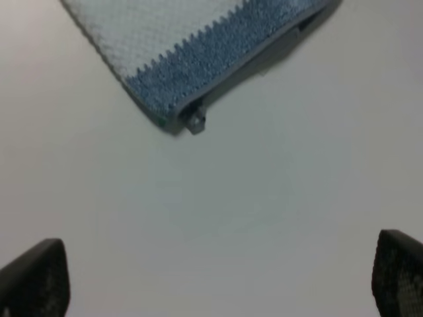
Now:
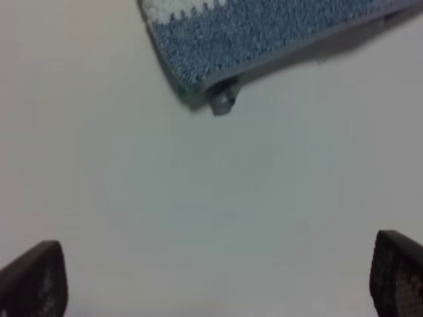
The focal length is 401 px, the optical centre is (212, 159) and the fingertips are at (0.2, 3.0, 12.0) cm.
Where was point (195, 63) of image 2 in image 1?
[165, 97]
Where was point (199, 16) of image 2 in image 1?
[158, 65]
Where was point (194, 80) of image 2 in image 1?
[168, 108]
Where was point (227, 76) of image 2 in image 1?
[193, 99]
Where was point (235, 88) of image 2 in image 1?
[202, 109]
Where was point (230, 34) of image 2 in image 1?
[185, 71]
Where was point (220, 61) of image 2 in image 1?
[183, 90]
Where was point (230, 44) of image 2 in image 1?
[187, 78]
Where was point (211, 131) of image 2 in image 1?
[193, 148]
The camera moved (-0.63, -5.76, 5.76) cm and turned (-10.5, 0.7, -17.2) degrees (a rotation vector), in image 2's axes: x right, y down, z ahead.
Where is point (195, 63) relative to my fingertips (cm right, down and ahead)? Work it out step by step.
In image 1: (165, 97)
Lens distortion: small
With the camera's turn undone = (165, 97) rotated by (10.5, -0.7, 17.2) degrees = (190, 7)
Parallax in y = 7 - 63 = -56 px
Pixels from centre = 7 - 159 = -152 px
Depth = (focal length * move down - pixels from centre * move ahead) / parallax = (401 * (-5.76) - (-152) * 5.76) / (-56) = (-2309.76 - (-875.52)) / (-56) = -1434.24 / (-56) = 25.6 cm
Right of the camera = (x - centre x) * depth / focal length = (195 - 212) * 25.6 / 401 = -1.1 cm
Down from the camera = (y - centre y) * depth / focal length = (63 - 159) * 25.6 / 401 = -6.1 cm
From the fingertips = (right, down, depth) - fingertips = (-1.1, -6.1, 25.6) - (0.2, 3.0, 12.0) = (-1.3, -9.1, 13.6) cm
Would the fingertips close on that exact spot? no
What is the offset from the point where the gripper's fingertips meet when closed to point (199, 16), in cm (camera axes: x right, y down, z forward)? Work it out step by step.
In image 1: (158, 65)
Lens distortion: small
With the camera's turn undone = (158, 65) rotated by (10.5, -0.7, 17.2) degrees = (193, -30)
Parallax in y = -30 - 16 = -46 px
Pixels from centre = -30 - 159 = -189 px
Depth = (focal length * move down - pixels from centre * move ahead) / parallax = (401 * (-5.76) - (-189) * 5.76) / (-46) = (-2309.76 - (-1088.64)) / (-46) = -1221.12 / (-46) = 26.5 cm
Right of the camera: about -0.9 cm
Down from the camera: about -9.3 cm
From the fingertips = (right, down, depth) - fingertips = (-0.9, -9.3, 26.5) - (0.2, 3.0, 12.0) = (-1.1, -12.3, 14.5) cm
Would the fingertips close on that exact spot? no
